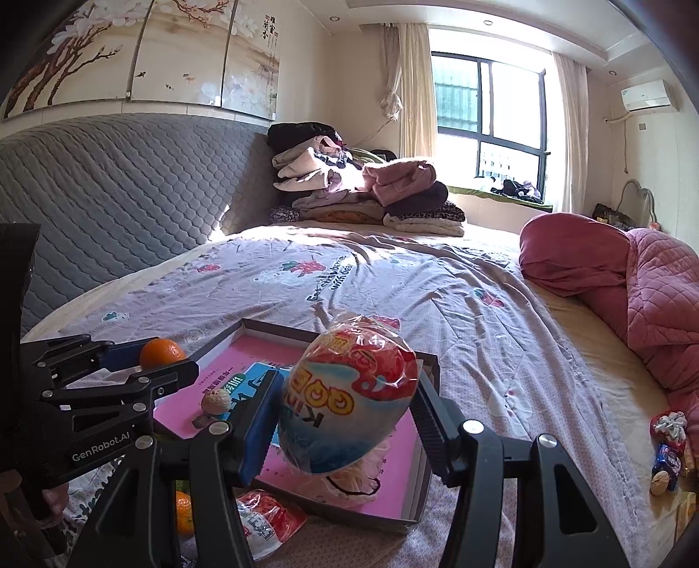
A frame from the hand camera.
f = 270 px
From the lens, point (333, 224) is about 1217 millimetres away.
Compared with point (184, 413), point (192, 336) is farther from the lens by 135 millimetres.
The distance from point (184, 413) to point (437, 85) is 3840 millimetres.
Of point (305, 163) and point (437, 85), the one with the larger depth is point (437, 85).
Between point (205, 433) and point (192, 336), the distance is 377 millimetres.
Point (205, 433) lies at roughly 69 millimetres from the camera.
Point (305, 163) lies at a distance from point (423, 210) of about 629 millimetres.
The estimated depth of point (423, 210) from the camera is 1121 millimetres.
